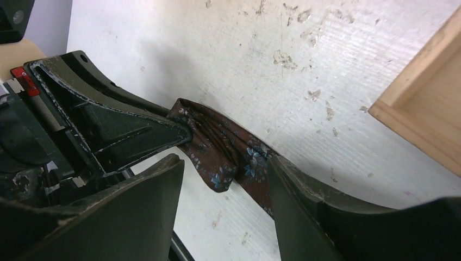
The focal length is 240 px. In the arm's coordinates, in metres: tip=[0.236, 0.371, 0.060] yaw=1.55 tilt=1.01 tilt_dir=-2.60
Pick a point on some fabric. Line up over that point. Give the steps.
Fabric: pixel (228, 153)
Going straight down, the gripper lands at: (265, 149)
Gap right in the image ≈ -0.029 m
Gap up in the image ≈ -0.005 m
Image right, in the arm's axes = (cos(yaw), sin(yaw)) = (cos(1.55), sin(1.55)) = (0.021, 1.000)
Image up, in the arm's axes = (-sin(yaw), cos(yaw)) = (-1.000, 0.021)
Move = gap right × image right + gap up × image up = -0.029 × (0.021, 1.000) + (-0.005) × (-1.000, 0.021) = (0.004, -0.029) m
Goal = tip + move = (0.236, 0.371) + (0.004, -0.029) = (0.240, 0.342) m
Distance to move = √(0.004² + (-0.029)²) = 0.029 m
Lined up before moving (within 0.02 m)? 0.029 ≥ 0.02, so no
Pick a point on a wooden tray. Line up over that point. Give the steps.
Wooden tray: pixel (417, 108)
Going straight down, the gripper lands at: (265, 149)
Gap right in the image ≈ 0.094 m
Gap up in the image ≈ 0.032 m
Image right, in the arm's axes = (cos(yaw), sin(yaw)) = (cos(1.55), sin(1.55)) = (0.021, 1.000)
Image up, in the arm's axes = (-sin(yaw), cos(yaw)) = (-1.000, 0.021)
Move = gap right × image right + gap up × image up = 0.094 × (0.021, 1.000) + 0.032 × (-1.000, 0.021) = (-0.030, 0.095) m
Goal = tip + move = (0.236, 0.371) + (-0.030, 0.095) = (0.206, 0.466) m
Distance to move = √((-0.030)² + 0.095²) = 0.100 m
Lined up before moving (within 0.02 m)? 0.100 ≥ 0.02, so no
